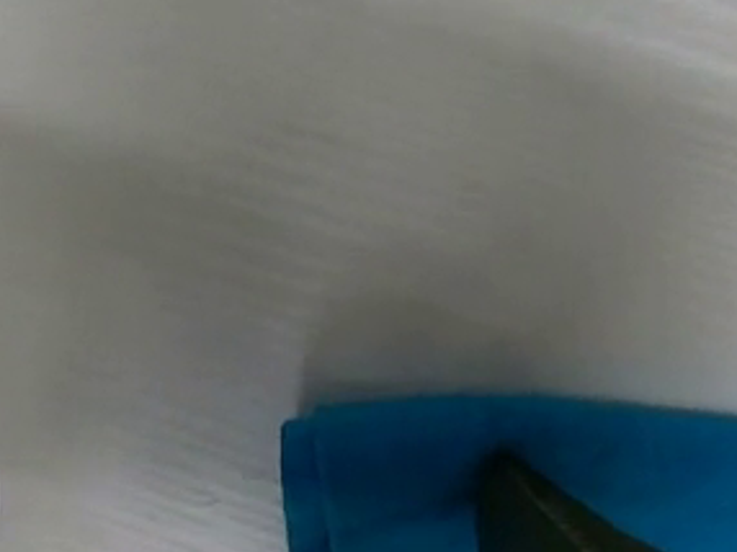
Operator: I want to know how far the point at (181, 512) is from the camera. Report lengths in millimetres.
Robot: 170
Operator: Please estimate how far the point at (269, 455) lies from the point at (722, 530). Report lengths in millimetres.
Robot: 69
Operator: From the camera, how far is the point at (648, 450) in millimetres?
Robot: 144
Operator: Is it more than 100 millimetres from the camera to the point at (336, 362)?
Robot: Yes.
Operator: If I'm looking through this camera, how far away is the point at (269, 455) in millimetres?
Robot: 159
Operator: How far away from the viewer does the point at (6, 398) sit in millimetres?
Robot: 160
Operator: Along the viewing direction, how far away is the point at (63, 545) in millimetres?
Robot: 181
